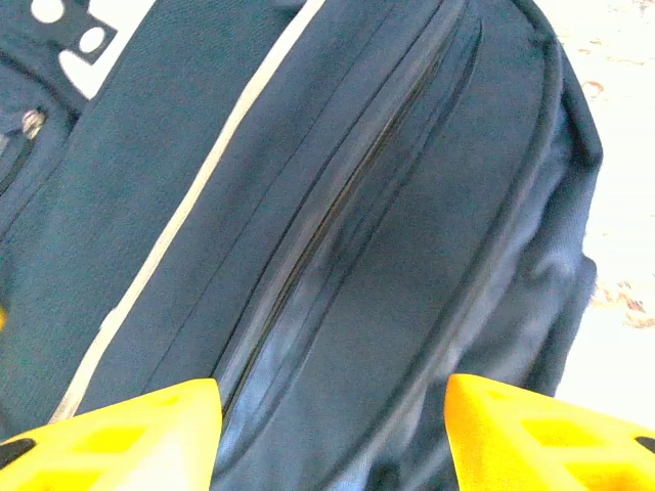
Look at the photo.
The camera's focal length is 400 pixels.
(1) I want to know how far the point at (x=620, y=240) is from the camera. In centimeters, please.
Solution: 25cm
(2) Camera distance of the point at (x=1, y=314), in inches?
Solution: 7in
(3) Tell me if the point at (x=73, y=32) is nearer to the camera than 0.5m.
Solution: Yes
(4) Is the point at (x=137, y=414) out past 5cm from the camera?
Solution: Yes
